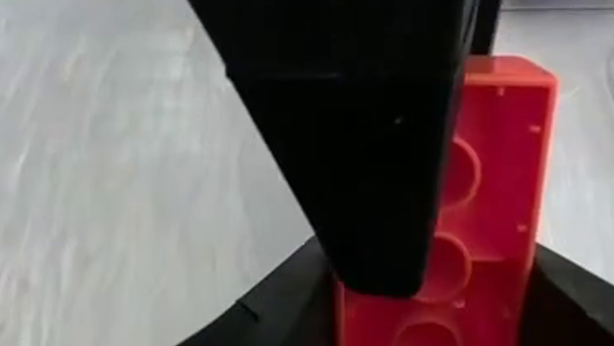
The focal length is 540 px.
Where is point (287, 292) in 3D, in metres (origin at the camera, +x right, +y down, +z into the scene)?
(-0.003, 0.017, 0.079)

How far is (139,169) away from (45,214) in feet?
0.134

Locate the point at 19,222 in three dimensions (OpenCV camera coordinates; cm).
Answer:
(-11.6, 2.0, 22.8)

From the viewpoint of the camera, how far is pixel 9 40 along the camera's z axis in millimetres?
266

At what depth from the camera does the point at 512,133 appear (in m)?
0.073

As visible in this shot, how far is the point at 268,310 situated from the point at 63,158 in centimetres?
19.7

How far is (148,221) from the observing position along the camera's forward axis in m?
0.231

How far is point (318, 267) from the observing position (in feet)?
0.291

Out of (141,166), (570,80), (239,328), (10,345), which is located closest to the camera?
(239,328)

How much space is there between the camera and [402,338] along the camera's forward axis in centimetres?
8.5

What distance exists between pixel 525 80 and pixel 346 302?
1.69 inches

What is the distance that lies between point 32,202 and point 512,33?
9.74 inches

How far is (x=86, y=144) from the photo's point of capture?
24.4 centimetres

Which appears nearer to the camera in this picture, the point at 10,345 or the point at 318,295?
the point at 318,295

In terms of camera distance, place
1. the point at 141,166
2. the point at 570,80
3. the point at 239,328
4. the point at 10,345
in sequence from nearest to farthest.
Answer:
the point at 239,328, the point at 10,345, the point at 141,166, the point at 570,80

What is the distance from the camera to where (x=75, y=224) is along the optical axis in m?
0.229

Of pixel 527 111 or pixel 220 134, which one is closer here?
pixel 527 111

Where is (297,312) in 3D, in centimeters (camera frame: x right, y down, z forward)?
(-0.1, 1.9, 7.2)

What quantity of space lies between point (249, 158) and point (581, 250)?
0.157 metres

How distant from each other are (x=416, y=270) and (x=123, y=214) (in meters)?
0.181

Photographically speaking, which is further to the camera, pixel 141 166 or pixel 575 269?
pixel 141 166

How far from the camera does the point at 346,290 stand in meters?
0.085

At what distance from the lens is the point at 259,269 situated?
0.224 meters
